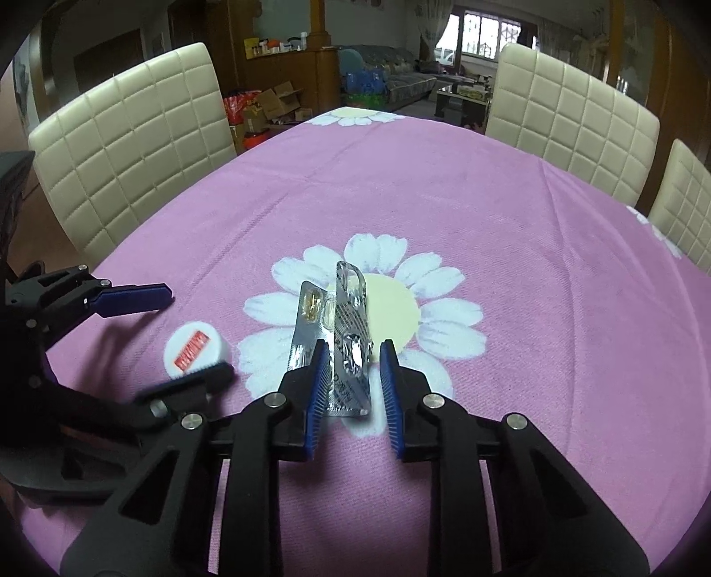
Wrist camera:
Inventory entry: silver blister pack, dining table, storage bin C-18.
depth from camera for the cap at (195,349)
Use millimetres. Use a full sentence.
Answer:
From the viewpoint of this photo, the cap at (195,349) is 124mm away.
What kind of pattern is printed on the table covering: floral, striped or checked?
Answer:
Floral
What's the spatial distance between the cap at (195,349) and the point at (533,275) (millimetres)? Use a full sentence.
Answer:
The real-world distance between the cap at (195,349) and the point at (533,275) is approximately 222mm.
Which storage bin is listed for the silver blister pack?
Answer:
The silver blister pack is listed under storage bin C-18.
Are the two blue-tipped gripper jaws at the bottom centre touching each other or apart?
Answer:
Apart, with a gap between them
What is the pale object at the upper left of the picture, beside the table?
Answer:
It is a cream chair with a padded, quilted-looking back.
